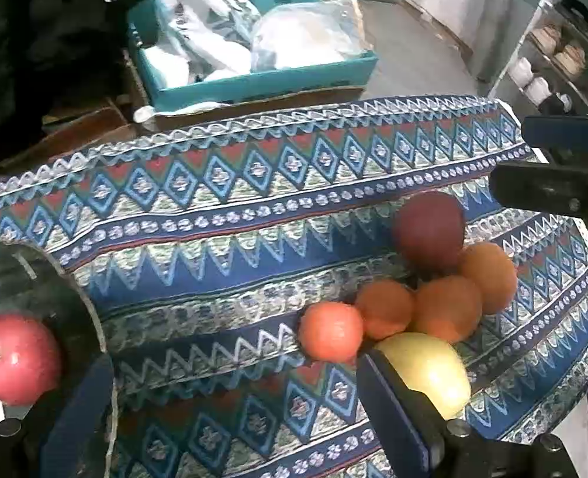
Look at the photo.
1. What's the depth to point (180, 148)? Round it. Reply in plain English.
I'd estimate 31 cm.
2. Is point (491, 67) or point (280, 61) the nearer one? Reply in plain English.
Point (280, 61), it seems.
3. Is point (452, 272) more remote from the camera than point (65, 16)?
nope
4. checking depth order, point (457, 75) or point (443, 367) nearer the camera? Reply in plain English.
Point (443, 367), by the look of it.
